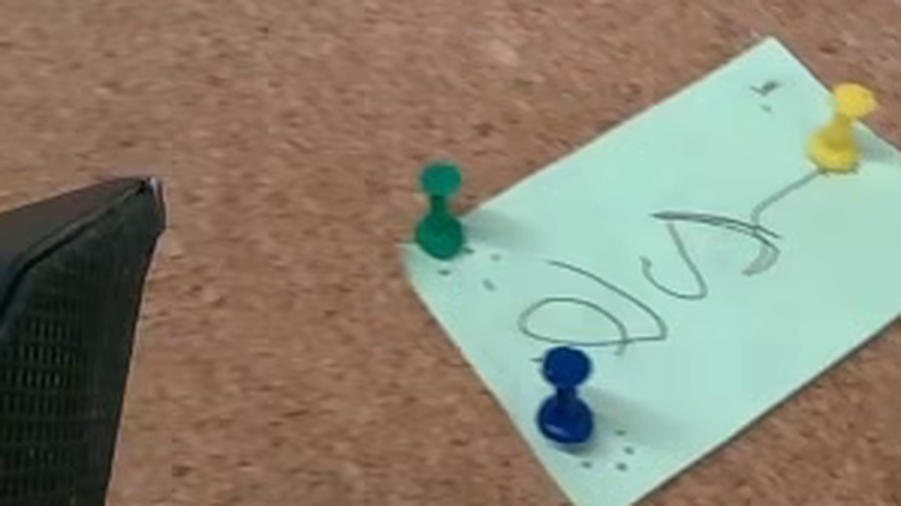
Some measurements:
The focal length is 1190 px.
[request] When passing the green note over to the yellow pushpin, does the object travel rightward in the photo?
[A] no
[B] yes
[reply] [B] yes
[request] Would cropping away the left half of this picture keep the yellow pushpin in view?
[A] yes
[B] no
[reply] [A] yes
[request] If you were aiming the camera, would you swing it right or left to put the green note dead centre?
[A] left
[B] right
[reply] [B] right
